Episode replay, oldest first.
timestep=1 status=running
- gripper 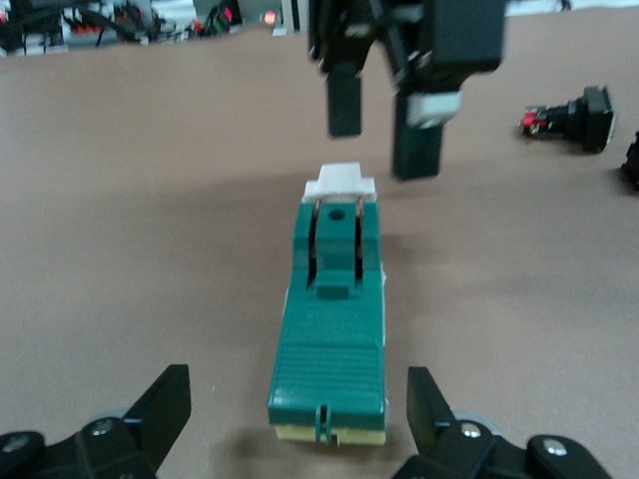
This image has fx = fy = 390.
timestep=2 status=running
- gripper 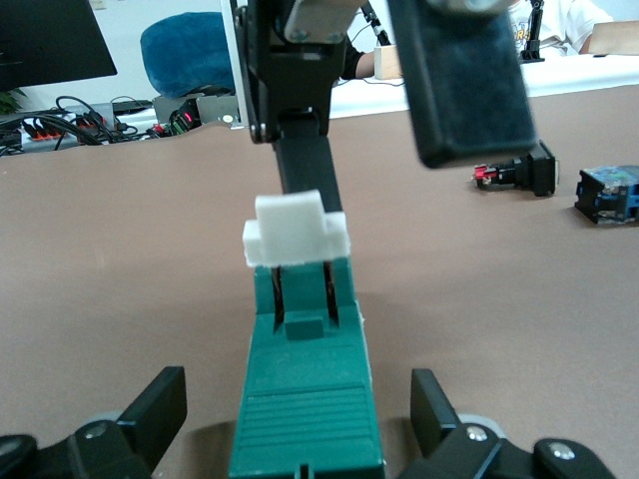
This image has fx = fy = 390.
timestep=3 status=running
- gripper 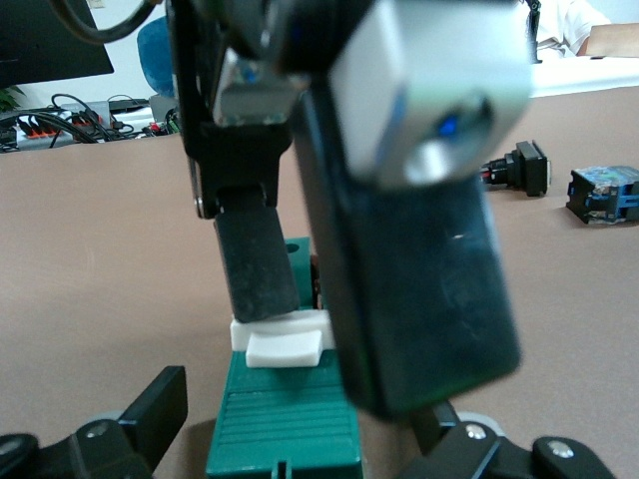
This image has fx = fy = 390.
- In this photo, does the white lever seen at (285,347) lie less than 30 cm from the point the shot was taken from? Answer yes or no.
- Yes
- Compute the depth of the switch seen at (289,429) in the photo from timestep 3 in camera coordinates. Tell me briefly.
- I'd say 11.4 cm.
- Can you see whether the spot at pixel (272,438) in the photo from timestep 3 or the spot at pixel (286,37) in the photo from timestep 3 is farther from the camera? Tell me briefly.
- I'd go with the spot at pixel (272,438) in the photo from timestep 3.
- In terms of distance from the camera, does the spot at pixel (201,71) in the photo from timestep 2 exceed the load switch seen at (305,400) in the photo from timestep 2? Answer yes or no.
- Yes
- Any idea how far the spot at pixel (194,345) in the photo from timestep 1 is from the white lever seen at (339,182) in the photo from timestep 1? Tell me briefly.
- Just about 11.5 cm.
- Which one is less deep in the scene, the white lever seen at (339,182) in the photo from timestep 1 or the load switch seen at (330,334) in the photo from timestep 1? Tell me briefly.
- That's the load switch.
